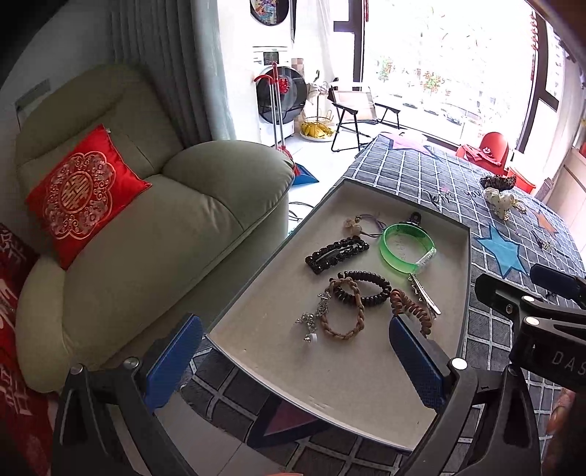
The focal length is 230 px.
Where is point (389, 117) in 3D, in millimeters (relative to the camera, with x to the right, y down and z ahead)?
(786, -1118, 1542)

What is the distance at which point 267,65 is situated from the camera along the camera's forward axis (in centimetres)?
122.2

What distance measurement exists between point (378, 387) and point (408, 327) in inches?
4.60

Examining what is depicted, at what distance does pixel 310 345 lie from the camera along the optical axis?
0.20 m

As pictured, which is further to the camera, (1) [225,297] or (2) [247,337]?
(1) [225,297]

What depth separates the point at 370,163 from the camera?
0.44m

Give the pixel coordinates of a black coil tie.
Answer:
(366, 288)

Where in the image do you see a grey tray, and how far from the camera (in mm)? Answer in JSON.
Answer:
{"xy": [366, 399], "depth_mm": 160}

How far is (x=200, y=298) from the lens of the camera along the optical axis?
0.49 m

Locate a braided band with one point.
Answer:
[342, 311]

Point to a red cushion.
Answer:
(84, 194)

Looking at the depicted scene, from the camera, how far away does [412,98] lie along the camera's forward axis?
155.2cm

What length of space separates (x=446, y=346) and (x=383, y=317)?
0.08m

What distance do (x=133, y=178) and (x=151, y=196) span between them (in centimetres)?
14.9

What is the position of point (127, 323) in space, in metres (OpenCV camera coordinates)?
(-0.348, 0.151, 0.355)

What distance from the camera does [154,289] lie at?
15.39 inches

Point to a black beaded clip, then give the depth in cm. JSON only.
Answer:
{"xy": [337, 253], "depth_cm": 26.1}

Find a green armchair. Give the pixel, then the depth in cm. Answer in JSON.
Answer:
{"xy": [147, 234], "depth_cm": 44.1}

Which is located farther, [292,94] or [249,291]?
[292,94]

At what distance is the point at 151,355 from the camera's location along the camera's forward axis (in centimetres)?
6.8

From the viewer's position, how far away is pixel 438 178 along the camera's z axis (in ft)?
1.33

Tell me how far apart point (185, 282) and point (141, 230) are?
181 millimetres

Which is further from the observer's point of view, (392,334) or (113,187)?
(113,187)
